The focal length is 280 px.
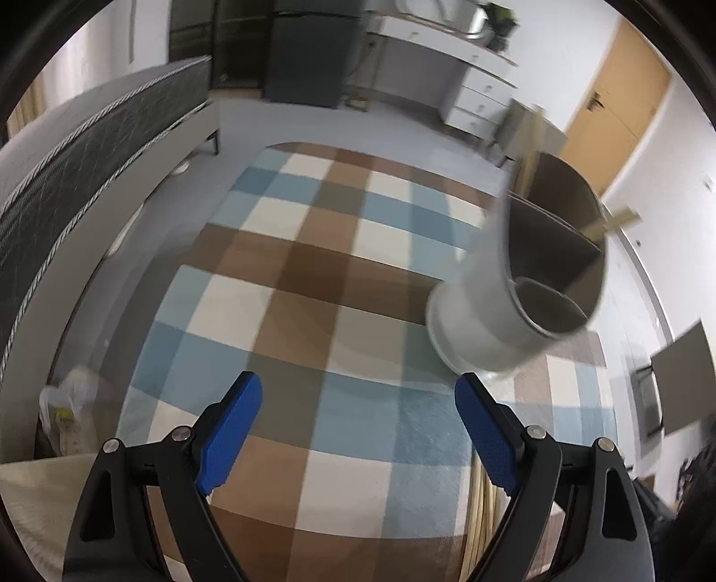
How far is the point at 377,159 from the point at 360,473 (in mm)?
434

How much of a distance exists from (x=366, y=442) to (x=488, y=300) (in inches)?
5.26

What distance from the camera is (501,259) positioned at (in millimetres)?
147

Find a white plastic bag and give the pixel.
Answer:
(66, 412)

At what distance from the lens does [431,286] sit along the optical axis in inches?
11.19

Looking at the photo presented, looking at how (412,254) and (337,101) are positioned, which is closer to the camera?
(412,254)

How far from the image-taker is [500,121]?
134.2cm

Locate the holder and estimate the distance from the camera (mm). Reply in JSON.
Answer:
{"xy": [514, 295], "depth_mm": 145}

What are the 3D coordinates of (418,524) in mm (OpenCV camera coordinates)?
(47, 168, 158)

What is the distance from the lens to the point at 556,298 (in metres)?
0.158

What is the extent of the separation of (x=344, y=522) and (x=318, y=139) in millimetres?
1352

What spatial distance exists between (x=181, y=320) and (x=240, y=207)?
0.154 metres

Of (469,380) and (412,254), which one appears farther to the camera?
(412,254)

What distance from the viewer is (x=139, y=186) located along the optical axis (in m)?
0.513

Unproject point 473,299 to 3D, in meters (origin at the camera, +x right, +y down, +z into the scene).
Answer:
(0.080, -0.004, 0.179)

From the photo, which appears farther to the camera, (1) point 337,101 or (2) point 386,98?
(2) point 386,98

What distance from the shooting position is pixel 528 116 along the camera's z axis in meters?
1.099

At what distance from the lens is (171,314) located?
8.04 inches

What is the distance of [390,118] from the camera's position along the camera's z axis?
4.858ft
